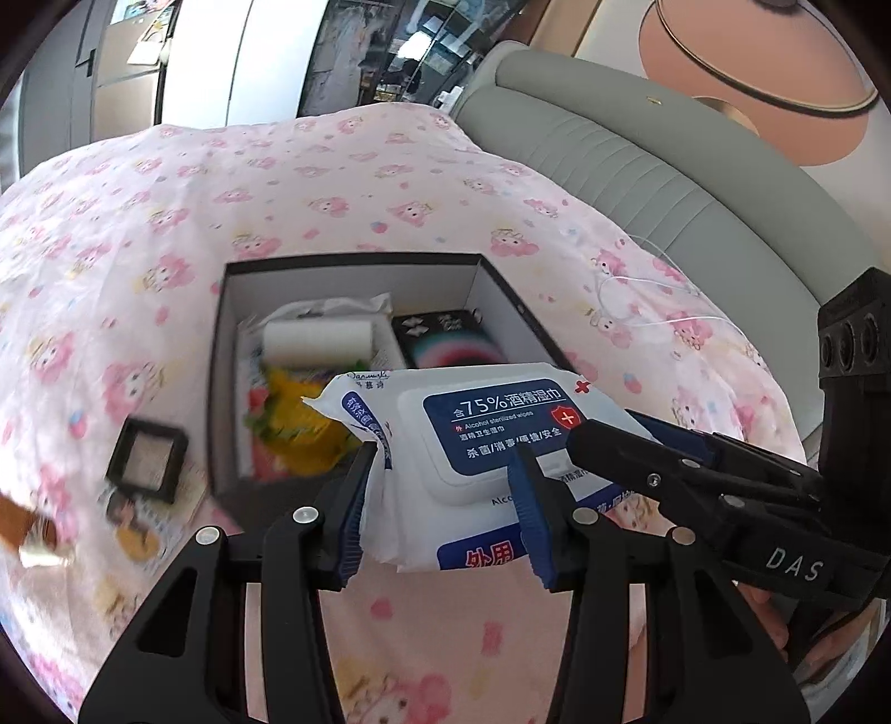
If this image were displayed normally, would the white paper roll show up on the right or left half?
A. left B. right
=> A. left
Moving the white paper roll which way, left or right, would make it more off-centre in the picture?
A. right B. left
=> B. left
